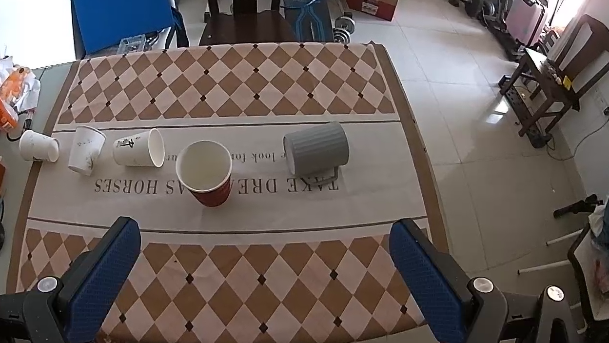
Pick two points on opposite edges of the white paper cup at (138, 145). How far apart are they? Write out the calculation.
Actual span ≈ 6.3 cm
Edge pixels: (138, 133), (138, 166)
Apparent span = 166 - 133 = 33 px
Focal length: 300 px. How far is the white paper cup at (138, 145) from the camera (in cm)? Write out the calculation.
Depth = focal length * actual span / apparent span = 300 * 6.3 / 33 = 57.3 cm
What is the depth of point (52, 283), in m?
0.065
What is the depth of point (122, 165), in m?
0.584
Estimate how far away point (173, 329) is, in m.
0.410
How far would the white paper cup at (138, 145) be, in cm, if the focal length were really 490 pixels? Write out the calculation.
Depth = focal length * actual span / apparent span = 490 * 6.3 / 33 = 93.5 cm
